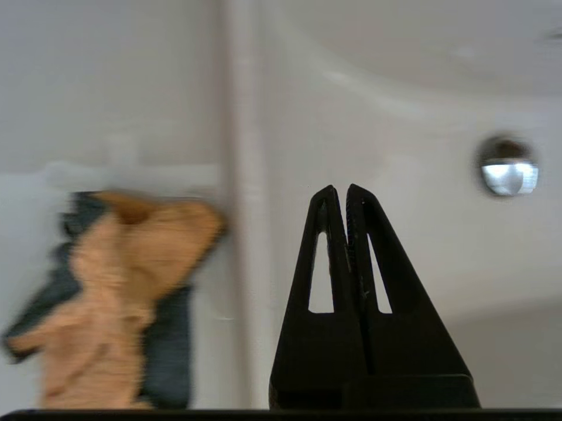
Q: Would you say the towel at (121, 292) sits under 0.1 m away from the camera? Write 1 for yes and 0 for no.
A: 0
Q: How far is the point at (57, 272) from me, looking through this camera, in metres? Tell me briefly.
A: The point at (57, 272) sits 0.241 m from the camera.
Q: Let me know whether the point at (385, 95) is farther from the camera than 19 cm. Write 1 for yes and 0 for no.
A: 1
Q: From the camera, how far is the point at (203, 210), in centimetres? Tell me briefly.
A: The point at (203, 210) sits 25.5 cm from the camera.
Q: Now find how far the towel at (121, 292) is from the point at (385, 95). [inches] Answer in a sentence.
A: The straight-line distance between the point at (385, 95) and the towel at (121, 292) is 11.4 in.
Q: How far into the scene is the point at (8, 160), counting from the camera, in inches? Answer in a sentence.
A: From the viewpoint of this photo, the point at (8, 160) is 10.5 in away.
